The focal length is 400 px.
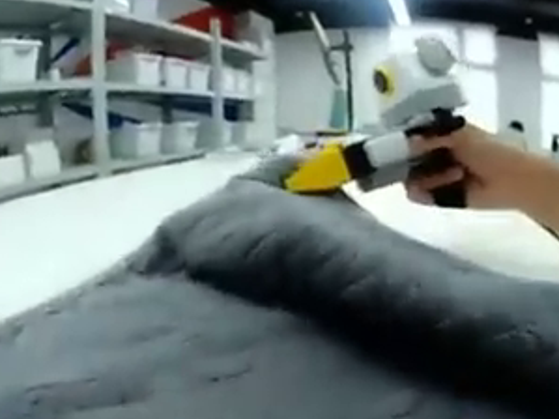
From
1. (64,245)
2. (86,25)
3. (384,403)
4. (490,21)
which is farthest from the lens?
(490,21)

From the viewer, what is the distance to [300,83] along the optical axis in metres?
5.891

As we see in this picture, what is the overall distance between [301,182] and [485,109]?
6.082 metres

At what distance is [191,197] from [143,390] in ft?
1.712

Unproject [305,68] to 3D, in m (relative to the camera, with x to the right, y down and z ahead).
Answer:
(0.419, -2.174, 5.813)

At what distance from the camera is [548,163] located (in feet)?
0.956

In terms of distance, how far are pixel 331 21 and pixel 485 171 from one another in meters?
6.304

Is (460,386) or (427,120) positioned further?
(427,120)

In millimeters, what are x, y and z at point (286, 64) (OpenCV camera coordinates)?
(144, -2281, 5935)

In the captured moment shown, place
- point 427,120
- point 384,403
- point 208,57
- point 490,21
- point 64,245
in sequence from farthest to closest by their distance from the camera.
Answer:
point 490,21
point 208,57
point 64,245
point 427,120
point 384,403

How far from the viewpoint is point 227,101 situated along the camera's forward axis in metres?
4.682

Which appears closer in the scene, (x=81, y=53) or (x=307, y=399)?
(x=307, y=399)

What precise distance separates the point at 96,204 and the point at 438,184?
1.815 feet

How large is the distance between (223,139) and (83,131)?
136.9 cm

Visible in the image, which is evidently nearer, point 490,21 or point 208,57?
point 208,57

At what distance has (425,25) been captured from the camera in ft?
17.909

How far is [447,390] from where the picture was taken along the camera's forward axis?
15.2 centimetres

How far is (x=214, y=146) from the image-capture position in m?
3.821

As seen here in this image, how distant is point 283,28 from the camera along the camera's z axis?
5.837m

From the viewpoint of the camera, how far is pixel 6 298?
25.2 cm

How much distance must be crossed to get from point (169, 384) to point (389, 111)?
288mm

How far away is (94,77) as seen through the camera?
2.265 meters

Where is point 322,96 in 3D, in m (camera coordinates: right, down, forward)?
(0.649, -1.703, 5.758)
